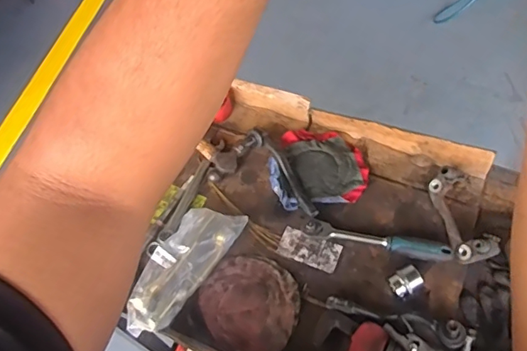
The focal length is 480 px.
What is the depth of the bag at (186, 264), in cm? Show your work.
Endpoints: (221, 213), (128, 330)
Real size ≈ 23.1 cm
Apparent size = √((221 - 128)² + (330 - 213)²) = 149 px
Depth = focal length · real size / apparent size = 480 · 23.1 / 149 = 74.4 cm
